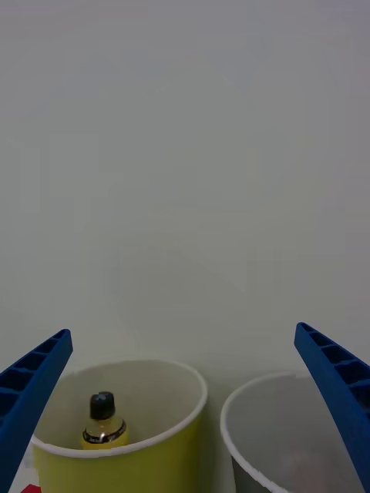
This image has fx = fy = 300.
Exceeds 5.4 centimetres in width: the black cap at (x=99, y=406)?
nope
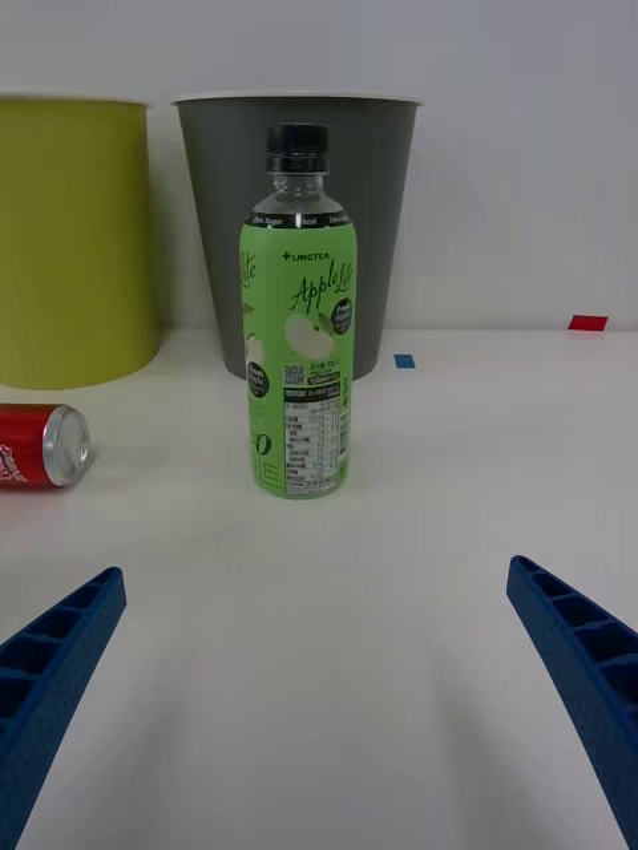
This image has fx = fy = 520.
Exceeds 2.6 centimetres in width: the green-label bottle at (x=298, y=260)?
yep
